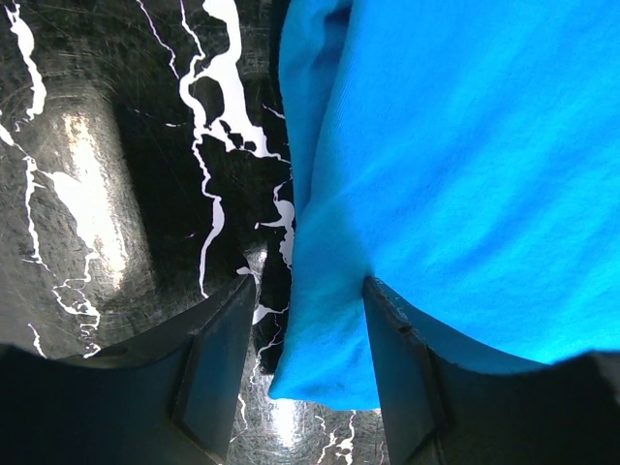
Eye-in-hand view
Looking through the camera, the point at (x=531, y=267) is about 6.2 in away.
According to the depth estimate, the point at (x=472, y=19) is 4.3 in from the camera.
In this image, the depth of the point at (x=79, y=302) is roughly 5.3 in.
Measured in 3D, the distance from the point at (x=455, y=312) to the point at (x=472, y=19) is 4.4 in.
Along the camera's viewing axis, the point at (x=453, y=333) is 3.5 in out.
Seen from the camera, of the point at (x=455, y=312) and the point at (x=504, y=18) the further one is the point at (x=455, y=312).
